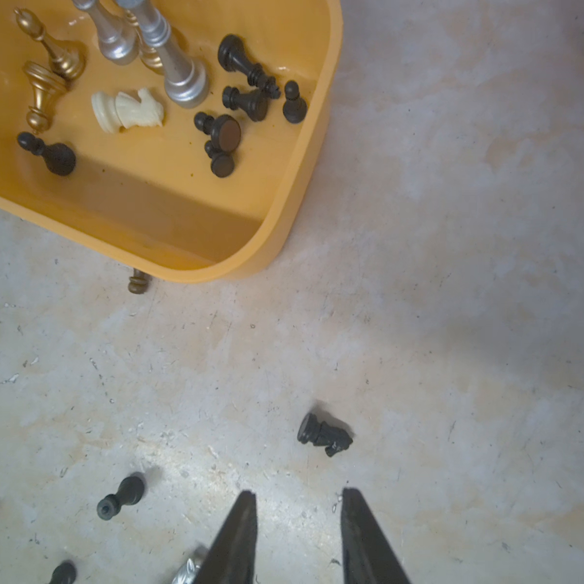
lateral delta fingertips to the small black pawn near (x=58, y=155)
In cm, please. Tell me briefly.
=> Roughly 17.4 centimetres left for the small black pawn near (x=58, y=155).
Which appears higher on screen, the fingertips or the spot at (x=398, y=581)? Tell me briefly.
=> In the picture, the fingertips appear higher than the spot at (x=398, y=581).
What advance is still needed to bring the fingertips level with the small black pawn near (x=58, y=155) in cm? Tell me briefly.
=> 18.8 centimetres.
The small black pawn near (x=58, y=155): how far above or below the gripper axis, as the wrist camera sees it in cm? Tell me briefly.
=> Go 7.4 centimetres up.
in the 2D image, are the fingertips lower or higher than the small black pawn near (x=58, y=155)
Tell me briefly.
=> In the 2D image, the fingertips appear lower than the small black pawn near (x=58, y=155).
